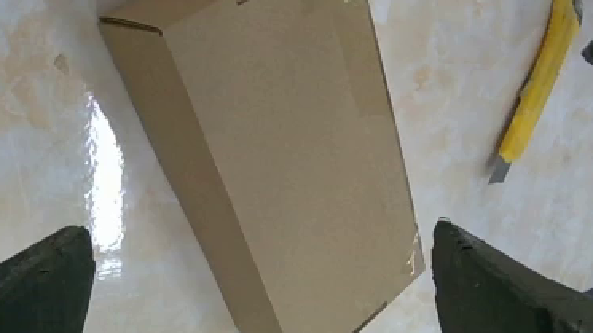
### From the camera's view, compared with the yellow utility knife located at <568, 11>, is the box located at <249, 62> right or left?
left

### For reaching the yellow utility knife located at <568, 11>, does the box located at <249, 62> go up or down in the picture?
up

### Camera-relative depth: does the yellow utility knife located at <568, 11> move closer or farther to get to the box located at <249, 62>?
closer

